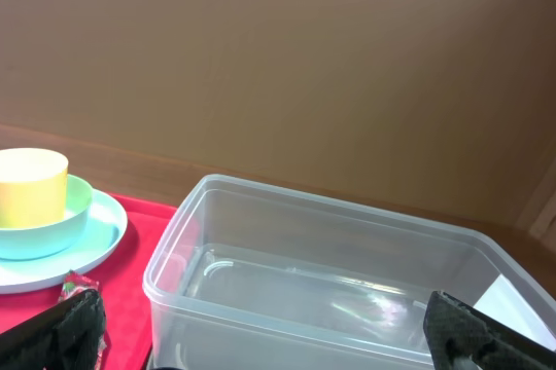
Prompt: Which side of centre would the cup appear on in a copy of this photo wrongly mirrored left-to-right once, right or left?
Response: Right

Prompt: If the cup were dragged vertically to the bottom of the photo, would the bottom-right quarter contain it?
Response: No

